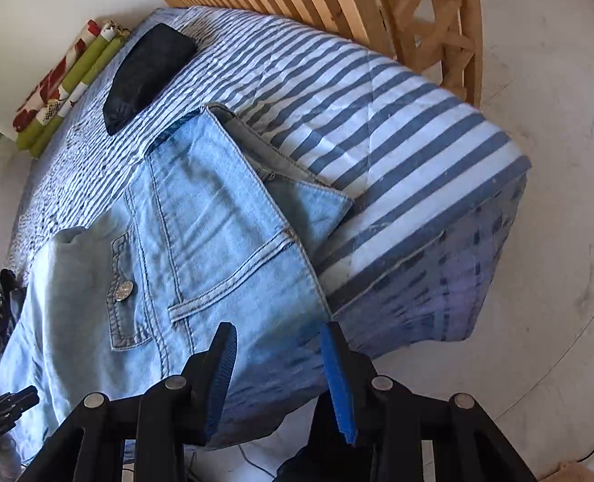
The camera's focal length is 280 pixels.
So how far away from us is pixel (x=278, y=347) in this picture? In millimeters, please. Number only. 136
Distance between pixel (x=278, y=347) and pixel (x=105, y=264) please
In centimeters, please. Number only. 19.1
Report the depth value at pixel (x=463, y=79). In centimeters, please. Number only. 36.1
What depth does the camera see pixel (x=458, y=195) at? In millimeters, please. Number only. 130
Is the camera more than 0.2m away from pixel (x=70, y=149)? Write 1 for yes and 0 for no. 1
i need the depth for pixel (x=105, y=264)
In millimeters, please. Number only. 217
